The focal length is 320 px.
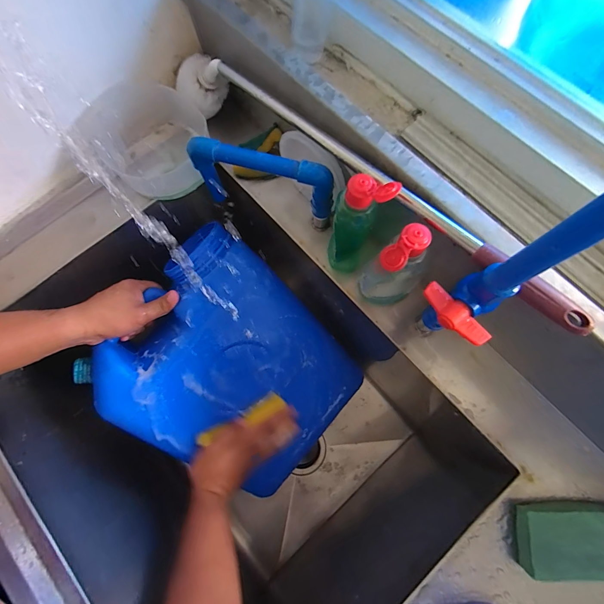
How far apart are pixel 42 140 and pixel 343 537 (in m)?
0.854

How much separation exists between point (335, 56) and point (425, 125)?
14.8cm

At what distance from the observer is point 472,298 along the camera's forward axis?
10.69 inches

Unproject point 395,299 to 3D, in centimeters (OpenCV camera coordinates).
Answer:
(12.4, -0.4, 41.9)

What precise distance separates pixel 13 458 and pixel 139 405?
15.5 cm

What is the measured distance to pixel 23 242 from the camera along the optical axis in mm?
473

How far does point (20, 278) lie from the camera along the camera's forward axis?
45.2cm

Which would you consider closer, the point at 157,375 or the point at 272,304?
the point at 157,375

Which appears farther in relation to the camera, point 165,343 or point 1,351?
point 165,343

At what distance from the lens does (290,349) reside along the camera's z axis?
21.47 inches

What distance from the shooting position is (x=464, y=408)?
0.394 meters

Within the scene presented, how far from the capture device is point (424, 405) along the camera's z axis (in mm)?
749

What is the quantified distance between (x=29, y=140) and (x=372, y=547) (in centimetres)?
85.5

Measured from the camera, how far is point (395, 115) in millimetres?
367

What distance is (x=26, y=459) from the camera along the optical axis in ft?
1.340

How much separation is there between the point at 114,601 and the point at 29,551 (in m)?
0.120

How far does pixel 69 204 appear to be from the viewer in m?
0.483

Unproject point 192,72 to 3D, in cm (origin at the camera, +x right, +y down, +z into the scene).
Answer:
(-15.2, -32.1, 44.3)

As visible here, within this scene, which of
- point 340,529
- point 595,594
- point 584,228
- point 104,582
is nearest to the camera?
point 584,228

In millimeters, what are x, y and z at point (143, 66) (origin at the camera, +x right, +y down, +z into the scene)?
(-233, -347, 467)

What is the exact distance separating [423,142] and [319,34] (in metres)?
0.179

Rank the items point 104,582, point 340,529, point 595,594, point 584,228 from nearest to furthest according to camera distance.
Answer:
point 584,228
point 595,594
point 104,582
point 340,529
